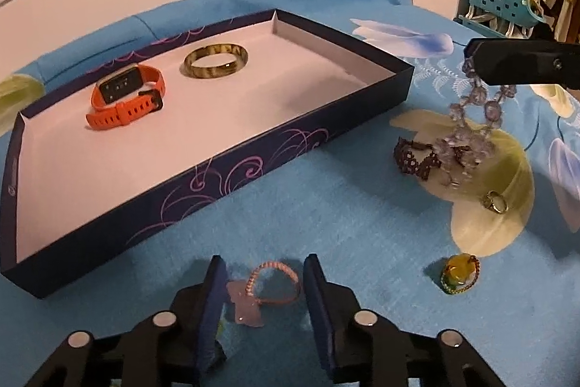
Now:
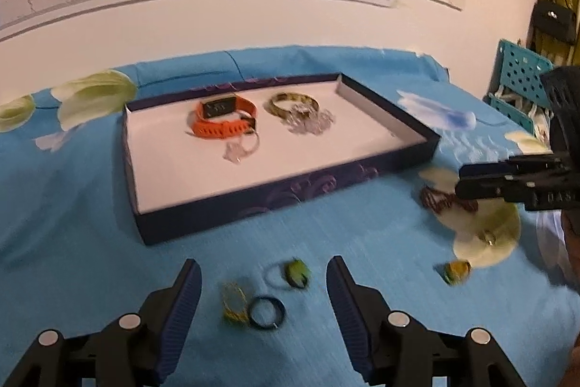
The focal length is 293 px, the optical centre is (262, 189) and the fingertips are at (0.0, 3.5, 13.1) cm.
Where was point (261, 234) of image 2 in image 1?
[164, 261]
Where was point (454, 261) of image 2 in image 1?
[454, 257]
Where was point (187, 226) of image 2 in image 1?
[71, 268]
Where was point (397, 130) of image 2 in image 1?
[355, 68]
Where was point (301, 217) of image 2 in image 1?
[218, 223]
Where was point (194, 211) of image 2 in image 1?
[77, 247]
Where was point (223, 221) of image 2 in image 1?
[114, 252]
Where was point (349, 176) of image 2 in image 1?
[285, 148]
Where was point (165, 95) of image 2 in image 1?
[63, 87]
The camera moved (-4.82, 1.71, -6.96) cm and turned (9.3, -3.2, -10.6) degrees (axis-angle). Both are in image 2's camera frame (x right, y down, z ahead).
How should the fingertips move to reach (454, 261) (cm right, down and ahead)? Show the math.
Match in image 1: (454, 257)
Lens distortion: large, but it mostly cancels out here
Corrected for the turn = (454, 257) rotated by (-9.3, 3.2, 10.6) degrees = (470, 354)
Shift in y = 354 − 261 = 93 px
Pixels from centre = 354 − 189 = 165 px
Depth = (focal length × move down − pixels from centre × move ahead) ÷ shift = (293 × 1.71 − 165 × (-6.96)) ÷ 93 = (501.03 − (-1148.4)) ÷ 93 = 1649.43 ÷ 93 = 17.7 cm
Right of the camera ≈ 14.1 cm
Down from the camera ≈ 5.3 cm
Offset = (right, down, depth) − fingertips = (14.1, 5.3, 17.7) − (0.0, 3.5, 13.1) = (14.1, 1.8, 4.6) cm
Between the fingers? no
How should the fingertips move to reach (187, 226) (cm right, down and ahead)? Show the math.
Match in image 1: (71, 268)
Lens distortion: too large to triangulate
Depth ≈ 18.8 cm
Right of the camera ≈ -5.0 cm
Down from the camera ≈ 2.4 cm
Offset = (right, down, depth) − fingertips = (-5.0, 2.4, 18.8) − (0.0, 3.5, 13.1) = (-5.0, -1.1, 5.7) cm
Between the fingers? no
